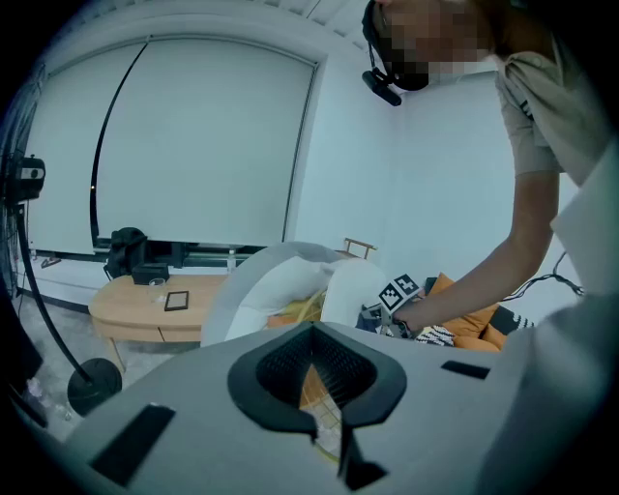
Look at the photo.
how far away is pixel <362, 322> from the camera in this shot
The depth is 16.6 in.
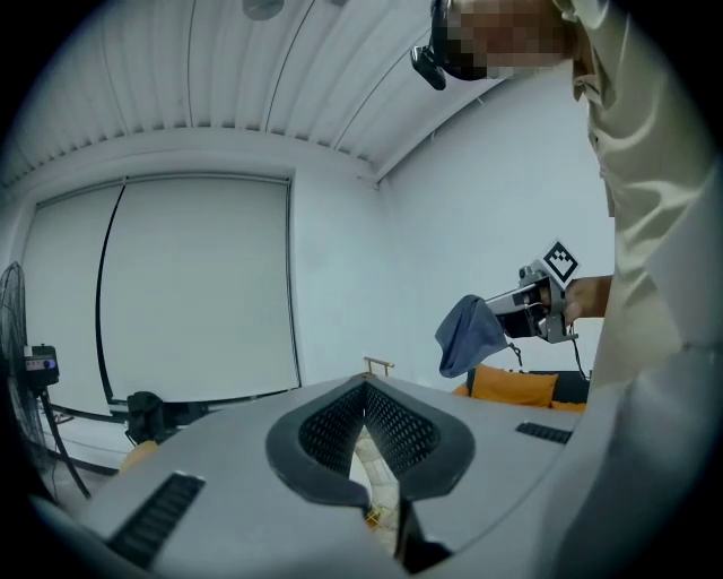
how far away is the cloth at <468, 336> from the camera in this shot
The depth is 10.4 in.
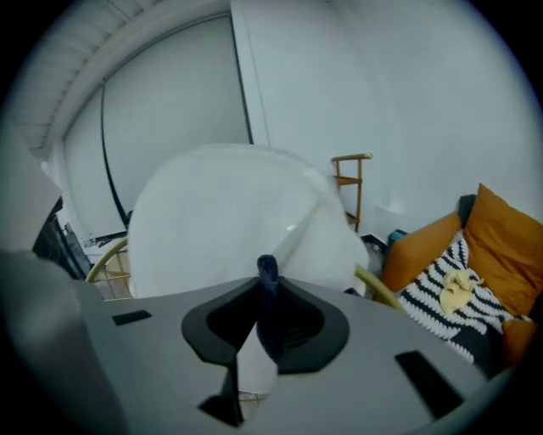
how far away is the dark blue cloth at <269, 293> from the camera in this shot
The depth is 3.6 in.
